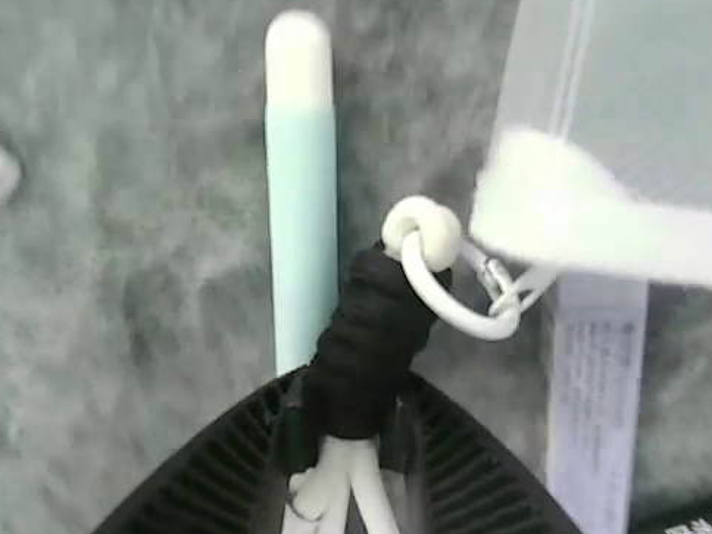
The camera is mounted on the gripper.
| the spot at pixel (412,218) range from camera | 110 millimetres. |
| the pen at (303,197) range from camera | 120 millimetres. |
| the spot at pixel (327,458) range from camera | 122 millimetres. |
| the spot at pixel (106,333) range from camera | 136 millimetres. |
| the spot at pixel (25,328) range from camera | 138 millimetres. |
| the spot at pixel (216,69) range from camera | 120 millimetres. |
